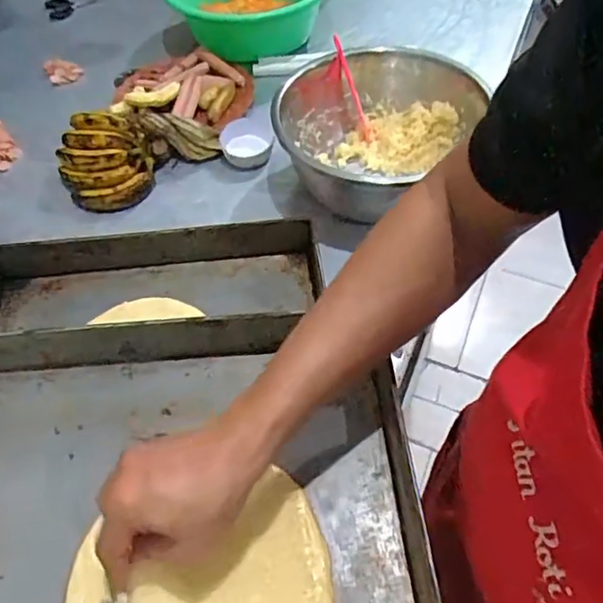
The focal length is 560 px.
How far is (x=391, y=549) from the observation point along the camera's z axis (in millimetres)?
473

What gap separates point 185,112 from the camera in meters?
0.884

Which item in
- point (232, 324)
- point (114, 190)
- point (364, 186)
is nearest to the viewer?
point (232, 324)

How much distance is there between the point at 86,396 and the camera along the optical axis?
0.554 m

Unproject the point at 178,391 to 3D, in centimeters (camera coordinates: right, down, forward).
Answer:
(-12.2, 8.8, 55.9)

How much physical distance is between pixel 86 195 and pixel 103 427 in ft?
1.275

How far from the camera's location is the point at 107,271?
716 mm

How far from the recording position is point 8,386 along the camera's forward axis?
56.2 centimetres

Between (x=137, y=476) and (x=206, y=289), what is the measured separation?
32.8 cm

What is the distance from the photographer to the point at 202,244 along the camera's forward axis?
70.2cm

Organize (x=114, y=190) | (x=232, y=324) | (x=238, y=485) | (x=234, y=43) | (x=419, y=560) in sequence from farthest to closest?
1. (x=234, y=43)
2. (x=114, y=190)
3. (x=232, y=324)
4. (x=419, y=560)
5. (x=238, y=485)

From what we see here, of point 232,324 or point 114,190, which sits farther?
point 114,190

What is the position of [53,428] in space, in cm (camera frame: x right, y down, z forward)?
(-23.7, 12.0, 53.8)

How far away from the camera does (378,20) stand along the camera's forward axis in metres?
1.060

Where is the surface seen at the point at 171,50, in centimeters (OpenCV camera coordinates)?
(-24.6, -47.6, 102.5)

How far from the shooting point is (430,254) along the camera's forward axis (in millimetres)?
421

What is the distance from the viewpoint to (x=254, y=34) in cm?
92.6

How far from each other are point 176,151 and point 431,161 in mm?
383

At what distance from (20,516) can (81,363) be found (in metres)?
0.145

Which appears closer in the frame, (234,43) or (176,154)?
(176,154)

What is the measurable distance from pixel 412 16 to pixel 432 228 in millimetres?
837

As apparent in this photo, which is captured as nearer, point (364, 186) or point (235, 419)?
point (235, 419)

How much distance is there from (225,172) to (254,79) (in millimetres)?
231
